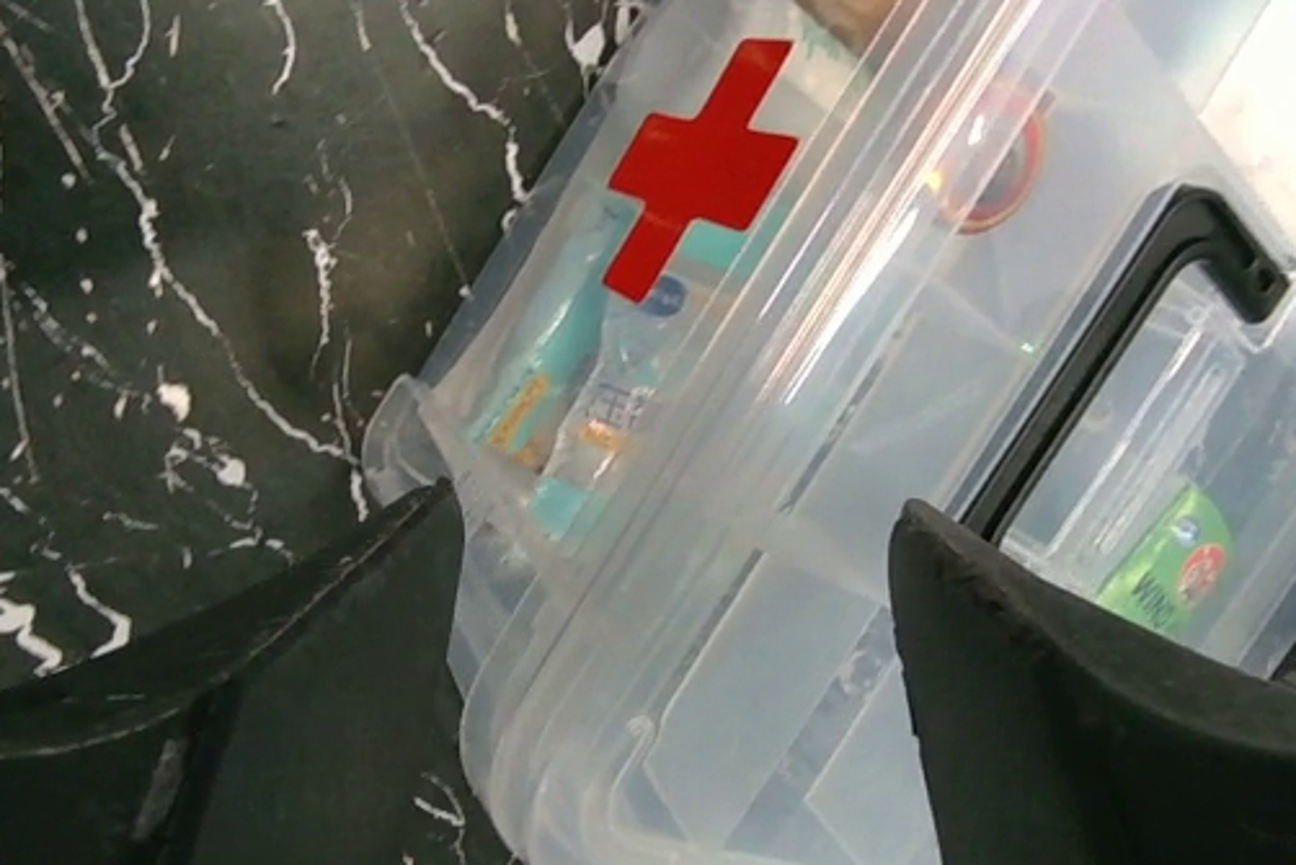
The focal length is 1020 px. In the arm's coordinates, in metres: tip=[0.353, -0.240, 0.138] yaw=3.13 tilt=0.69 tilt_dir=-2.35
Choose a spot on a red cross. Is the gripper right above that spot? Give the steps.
Red cross: at (708, 169)
Spot straight below the gripper: (668, 512)
Offset right in the picture ≈ 0.034 m
Offset up in the picture ≈ 0.039 m
Picture right, in the arm's axes = (cos(yaw), sin(yaw)) = (cos(3.13), sin(3.13)) = (-1.000, 0.012)
Picture up, in the arm's axes = (-sin(yaw), cos(yaw)) = (-0.012, -1.000)
Move = offset right × picture right + offset up × picture up = 0.034 × (-1.000, 0.012) + 0.039 × (-0.012, -1.000) = (-0.034, -0.039) m
New position = tip + move = (0.353, -0.240) + (-0.034, -0.039) = (0.319, -0.279) m
Length of the move = √((-0.034)² + (-0.039)²) = 0.052 m
Lined up (within 0.02 m)? 0.052 ≥ 0.02, so no
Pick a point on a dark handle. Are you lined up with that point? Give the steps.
Dark handle: at (1196, 233)
Spot straight below the gripper: (668, 512)
Offset right in the picture ≈ 0.088 m
Offset up in the picture ≈ 0.035 m
Picture right, in the arm's axes = (cos(yaw), sin(yaw)) = (cos(3.13), sin(3.13)) = (-1.000, 0.012)
Picture up, in the arm's axes = (-sin(yaw), cos(yaw)) = (-0.012, -1.000)
Move = offset right × picture right + offset up × picture up = 0.088 × (-1.000, 0.012) + 0.035 × (-0.012, -1.000) = (-0.088, -0.034) m
New position = tip + move = (0.353, -0.240) + (-0.088, -0.034) = (0.265, -0.274) m
Length of the move = √((-0.088)² + (-0.034)²) = 0.094 m
Lined up (within 0.02 m)? 0.094 ≥ 0.02, so no
